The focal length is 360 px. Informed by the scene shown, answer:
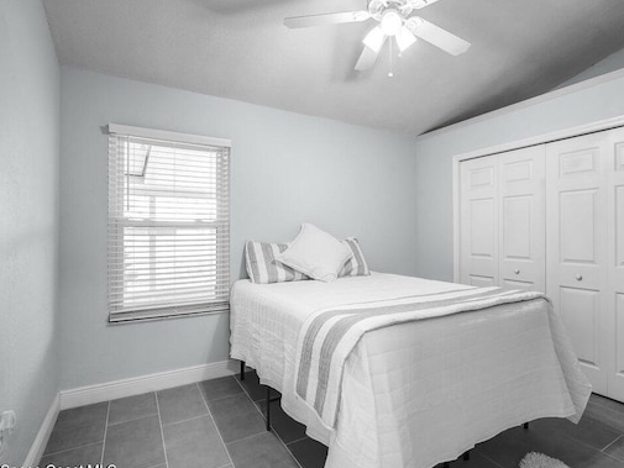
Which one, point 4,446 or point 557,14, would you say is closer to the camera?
point 4,446

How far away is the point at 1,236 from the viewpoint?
1.45 meters

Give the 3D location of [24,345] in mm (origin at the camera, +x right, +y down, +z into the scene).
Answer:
(-1270, 493, 1746)

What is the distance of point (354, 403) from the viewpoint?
4.57 feet

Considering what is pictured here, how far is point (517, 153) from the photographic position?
3076 millimetres

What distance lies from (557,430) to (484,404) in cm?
87

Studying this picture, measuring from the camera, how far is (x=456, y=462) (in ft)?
6.00

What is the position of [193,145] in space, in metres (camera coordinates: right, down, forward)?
(-0.94, -0.72, 3.00)

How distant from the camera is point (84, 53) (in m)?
2.55

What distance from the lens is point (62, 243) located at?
8.64ft

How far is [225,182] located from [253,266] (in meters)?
0.76

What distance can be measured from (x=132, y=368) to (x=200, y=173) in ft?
5.13

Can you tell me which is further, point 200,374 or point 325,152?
point 325,152

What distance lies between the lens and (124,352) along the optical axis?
2.81 meters

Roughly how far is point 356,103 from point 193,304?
2.31m

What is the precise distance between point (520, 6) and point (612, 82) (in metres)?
0.86

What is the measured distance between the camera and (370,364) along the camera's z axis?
4.54 ft

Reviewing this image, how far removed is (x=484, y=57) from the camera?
2.89 m

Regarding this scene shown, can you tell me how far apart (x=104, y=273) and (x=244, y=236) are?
3.41 ft

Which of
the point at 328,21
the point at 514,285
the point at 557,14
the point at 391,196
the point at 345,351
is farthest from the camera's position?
the point at 391,196

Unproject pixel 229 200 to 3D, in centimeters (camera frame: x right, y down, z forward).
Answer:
(-68, -28, 313)

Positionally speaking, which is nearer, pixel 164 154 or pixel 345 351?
pixel 345 351

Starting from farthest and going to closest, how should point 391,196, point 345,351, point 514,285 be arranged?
1. point 391,196
2. point 514,285
3. point 345,351
